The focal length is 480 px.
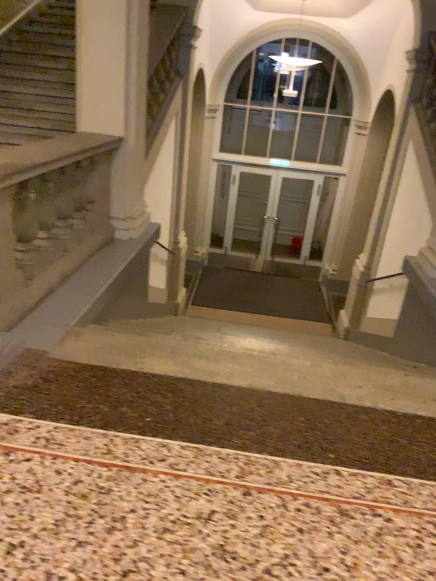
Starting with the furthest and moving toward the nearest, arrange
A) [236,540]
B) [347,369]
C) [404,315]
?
[404,315], [347,369], [236,540]

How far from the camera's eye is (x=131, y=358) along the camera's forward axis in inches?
99.7

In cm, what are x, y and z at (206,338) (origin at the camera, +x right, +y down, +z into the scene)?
(-7, 34, 307)

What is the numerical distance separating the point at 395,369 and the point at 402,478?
98cm

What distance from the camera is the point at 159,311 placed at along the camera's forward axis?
4645 millimetres

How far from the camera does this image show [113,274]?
3.58 m

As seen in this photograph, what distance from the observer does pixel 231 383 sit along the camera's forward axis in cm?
242

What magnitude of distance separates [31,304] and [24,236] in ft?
1.33

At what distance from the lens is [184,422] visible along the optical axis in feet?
6.98

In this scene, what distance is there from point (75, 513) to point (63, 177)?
2485 millimetres

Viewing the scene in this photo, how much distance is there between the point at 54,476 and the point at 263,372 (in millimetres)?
1175

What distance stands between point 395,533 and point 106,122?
11.8 feet

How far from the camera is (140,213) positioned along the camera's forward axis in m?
4.71

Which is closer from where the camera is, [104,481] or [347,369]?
[104,481]

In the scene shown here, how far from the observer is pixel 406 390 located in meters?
2.52

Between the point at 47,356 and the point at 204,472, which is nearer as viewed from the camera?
the point at 204,472

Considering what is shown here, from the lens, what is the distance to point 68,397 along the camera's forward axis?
2.20 meters

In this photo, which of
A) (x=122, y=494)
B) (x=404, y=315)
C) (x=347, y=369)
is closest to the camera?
(x=122, y=494)

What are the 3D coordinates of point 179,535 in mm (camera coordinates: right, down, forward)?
(-125, 833, 1604)

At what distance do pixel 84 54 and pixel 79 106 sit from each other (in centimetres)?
41

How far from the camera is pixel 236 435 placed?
2.08 metres

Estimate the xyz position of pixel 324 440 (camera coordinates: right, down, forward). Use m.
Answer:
(0.47, 0.68, 2.10)

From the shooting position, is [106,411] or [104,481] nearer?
[104,481]
